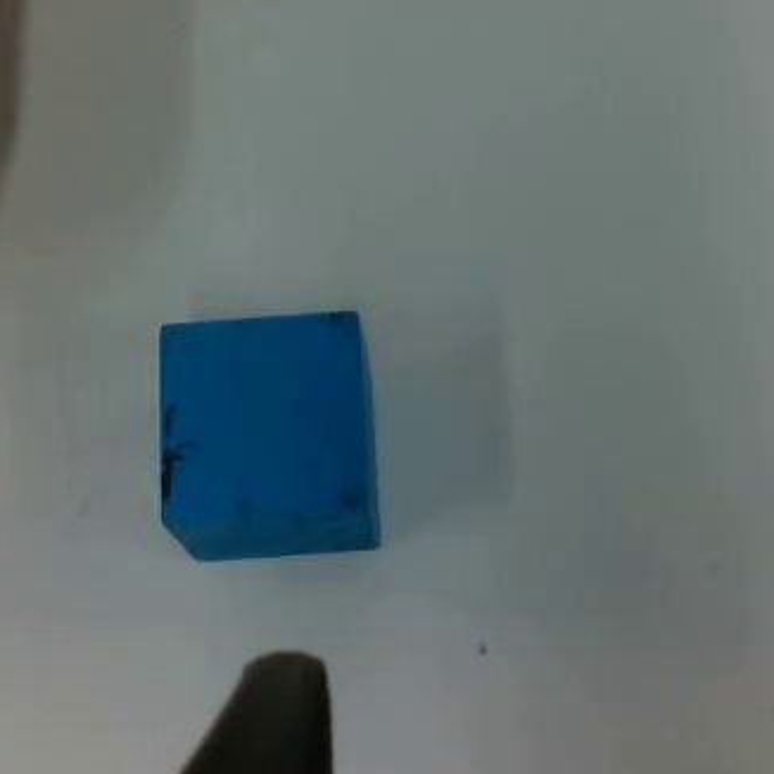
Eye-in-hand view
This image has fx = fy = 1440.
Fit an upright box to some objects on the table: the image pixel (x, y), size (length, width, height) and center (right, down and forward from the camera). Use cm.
- blue cube: [269, 445]; [5.2, 5.0, 4.9]; [-2.7, 1.6, 36.7] cm

